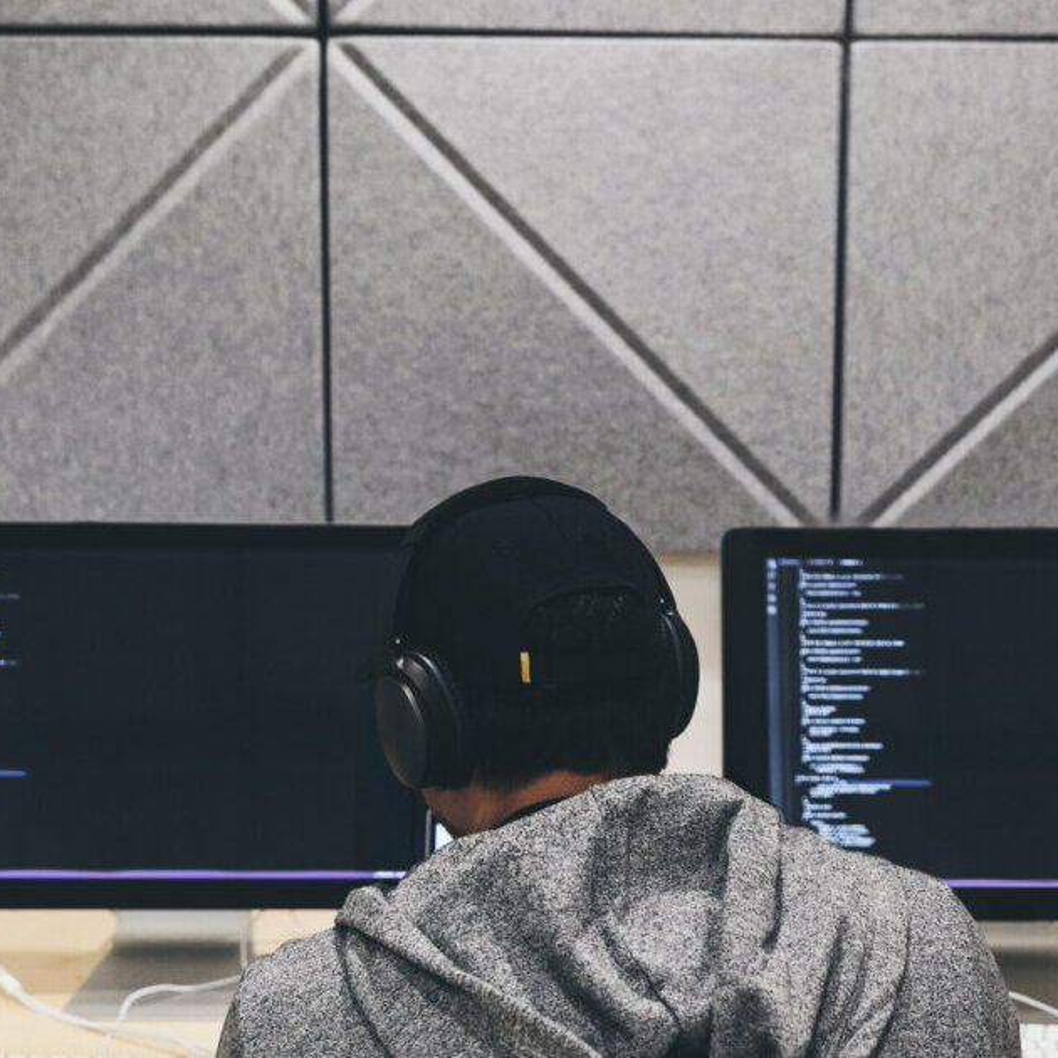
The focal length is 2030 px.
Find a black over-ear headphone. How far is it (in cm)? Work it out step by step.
Location: (429, 684)
Endpoints: (377, 716), (659, 566)
Apparent span = √((659 − 377)² + (716 − 566)²) = 319 px
Actual span ≈ 22.3 cm
Depth = focal length × actual span / apparent span = 2030 × 22.3 / 319 = 141.9 cm
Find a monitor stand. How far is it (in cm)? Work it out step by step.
Location: (165, 964)
Endpoints: (69, 1000), (247, 936)
Apparent span = √((247 − 69)² + (1000 − 936)²) = 189 px
Actual span ≈ 18.7 cm
Depth = focal length × actual span / apparent span = 2030 × 18.7 / 189 = 200.9 cm
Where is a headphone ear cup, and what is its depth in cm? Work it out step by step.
Location: (422, 724)
Endpoints: (405, 652), (437, 786)
Apparent span = √((437 − 405)² + (786 − 652)²) = 138 px
Actual span ≈ 9.7 cm
Depth = focal length × actual span / apparent span = 2030 × 9.7 / 138 = 142.7 cm
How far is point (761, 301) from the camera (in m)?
2.153
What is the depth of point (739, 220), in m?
2.146
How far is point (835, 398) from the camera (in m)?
2.167
